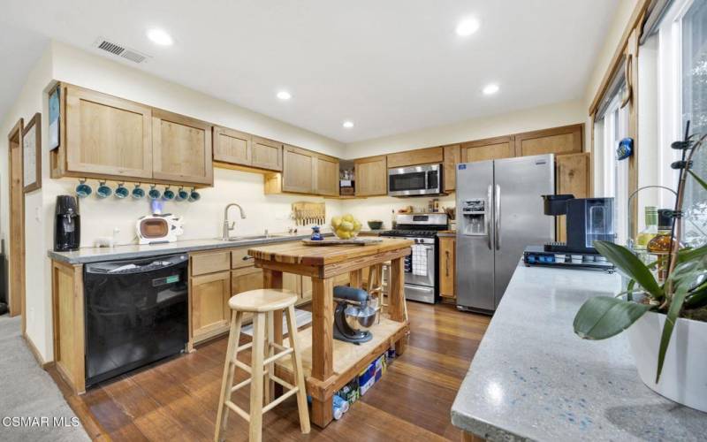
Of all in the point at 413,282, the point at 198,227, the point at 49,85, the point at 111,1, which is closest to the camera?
the point at 111,1

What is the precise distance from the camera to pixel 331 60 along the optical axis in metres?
2.51

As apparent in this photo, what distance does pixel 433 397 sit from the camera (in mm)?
1874

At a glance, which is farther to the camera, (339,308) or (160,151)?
(160,151)

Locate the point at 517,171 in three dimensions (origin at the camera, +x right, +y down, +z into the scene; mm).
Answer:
(1822, -545, 3248)

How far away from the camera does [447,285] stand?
374 centimetres

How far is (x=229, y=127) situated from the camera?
329cm

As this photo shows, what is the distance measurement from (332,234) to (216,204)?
1709 millimetres

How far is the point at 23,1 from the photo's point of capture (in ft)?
5.82

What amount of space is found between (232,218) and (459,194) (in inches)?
111

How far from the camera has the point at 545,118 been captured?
11.5 feet

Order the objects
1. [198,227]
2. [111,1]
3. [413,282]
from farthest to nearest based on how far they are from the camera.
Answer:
[413,282], [198,227], [111,1]

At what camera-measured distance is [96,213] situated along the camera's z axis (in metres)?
2.49

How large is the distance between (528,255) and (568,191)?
6.19 feet

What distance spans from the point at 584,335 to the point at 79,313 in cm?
265

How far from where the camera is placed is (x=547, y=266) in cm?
168

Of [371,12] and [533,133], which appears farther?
[533,133]

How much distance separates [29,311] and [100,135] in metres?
1.76

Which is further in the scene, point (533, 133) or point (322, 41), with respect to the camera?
point (533, 133)

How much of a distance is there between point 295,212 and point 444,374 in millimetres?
3073

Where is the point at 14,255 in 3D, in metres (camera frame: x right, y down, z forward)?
(-3.80, 0.38, 3.28)

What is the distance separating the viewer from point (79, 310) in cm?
192

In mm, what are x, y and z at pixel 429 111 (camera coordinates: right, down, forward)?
(963, -1391, 3727)
